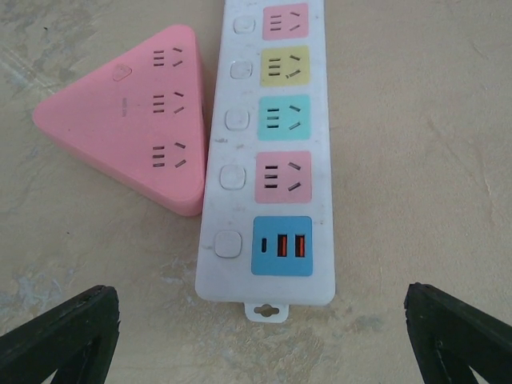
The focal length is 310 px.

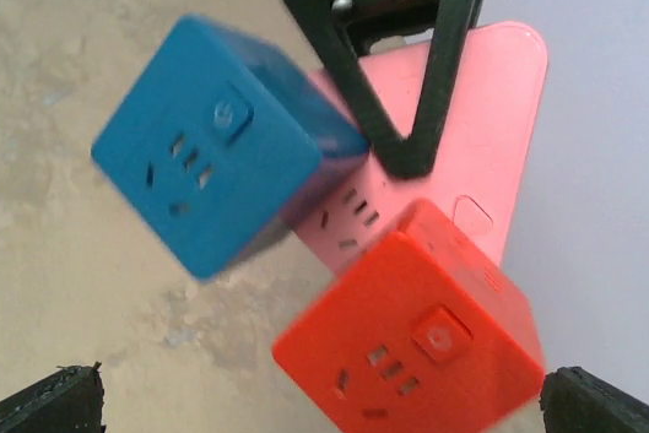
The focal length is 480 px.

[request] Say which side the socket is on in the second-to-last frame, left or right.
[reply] left
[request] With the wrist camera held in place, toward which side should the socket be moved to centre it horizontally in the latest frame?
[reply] left
